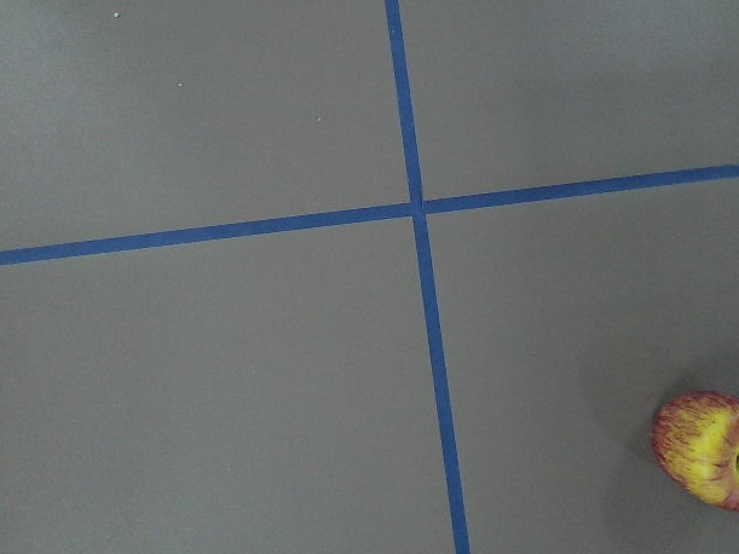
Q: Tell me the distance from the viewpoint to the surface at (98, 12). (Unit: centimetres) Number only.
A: 40.3
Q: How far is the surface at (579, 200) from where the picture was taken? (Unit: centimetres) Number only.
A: 40.4
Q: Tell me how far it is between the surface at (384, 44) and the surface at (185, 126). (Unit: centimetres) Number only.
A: 15.5
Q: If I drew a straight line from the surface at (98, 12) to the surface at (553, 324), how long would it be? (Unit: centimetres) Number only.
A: 39.7
